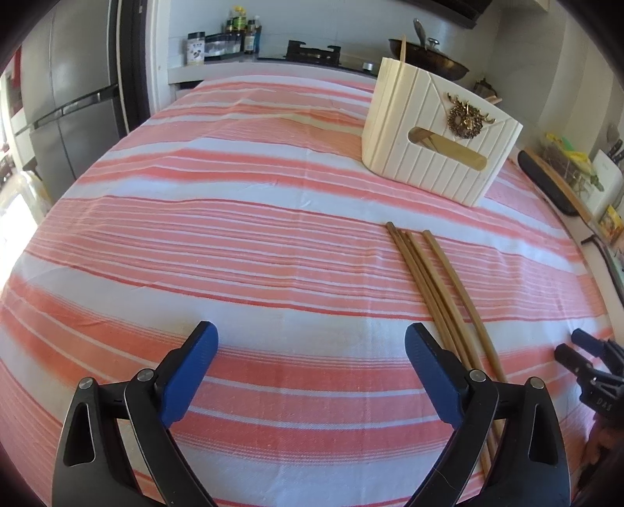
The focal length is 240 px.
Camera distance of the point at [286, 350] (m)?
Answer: 0.11
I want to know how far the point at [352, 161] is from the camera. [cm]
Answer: 25
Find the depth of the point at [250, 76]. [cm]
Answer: 46
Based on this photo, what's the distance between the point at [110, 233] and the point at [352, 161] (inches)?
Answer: 10
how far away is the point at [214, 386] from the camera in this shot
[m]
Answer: 0.10
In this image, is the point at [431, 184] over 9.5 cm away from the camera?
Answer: Yes
